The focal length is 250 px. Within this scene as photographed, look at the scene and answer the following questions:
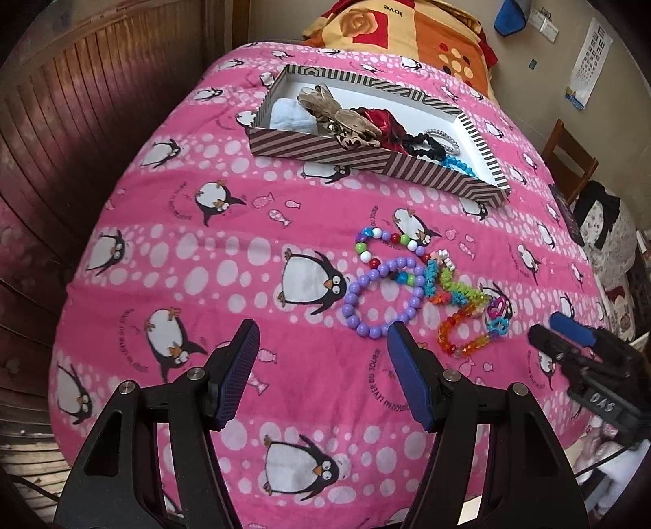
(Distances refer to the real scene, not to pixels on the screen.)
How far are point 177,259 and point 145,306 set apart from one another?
0.150ft

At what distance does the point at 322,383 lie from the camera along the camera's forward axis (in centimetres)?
15.7

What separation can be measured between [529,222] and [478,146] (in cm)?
14.7

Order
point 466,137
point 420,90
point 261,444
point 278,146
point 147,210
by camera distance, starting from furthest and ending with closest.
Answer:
point 420,90, point 466,137, point 278,146, point 147,210, point 261,444

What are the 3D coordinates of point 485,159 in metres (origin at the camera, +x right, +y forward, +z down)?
(0.249, 0.298, -0.164)

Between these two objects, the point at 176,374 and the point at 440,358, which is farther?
the point at 440,358

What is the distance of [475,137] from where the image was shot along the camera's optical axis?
1.046ft

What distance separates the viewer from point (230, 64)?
0.34 m

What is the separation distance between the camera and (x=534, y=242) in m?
0.28

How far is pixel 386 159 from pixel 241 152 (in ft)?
0.51

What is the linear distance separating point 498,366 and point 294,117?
31.1 cm

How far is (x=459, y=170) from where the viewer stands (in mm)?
298

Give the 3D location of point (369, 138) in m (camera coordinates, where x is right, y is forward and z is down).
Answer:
(0.046, 0.219, -0.124)

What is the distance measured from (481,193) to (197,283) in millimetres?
322

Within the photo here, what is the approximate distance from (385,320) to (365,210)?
0.10 metres

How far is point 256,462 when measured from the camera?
12.3 centimetres

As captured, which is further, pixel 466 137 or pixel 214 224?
pixel 466 137

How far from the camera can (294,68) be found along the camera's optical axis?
31.6 centimetres

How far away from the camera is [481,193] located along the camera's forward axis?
0.844 ft

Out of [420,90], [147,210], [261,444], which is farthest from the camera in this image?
[420,90]

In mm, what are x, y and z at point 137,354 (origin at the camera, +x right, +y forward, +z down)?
(-134, 138, 64)

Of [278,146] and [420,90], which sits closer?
[278,146]

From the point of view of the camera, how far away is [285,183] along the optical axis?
23.2 cm
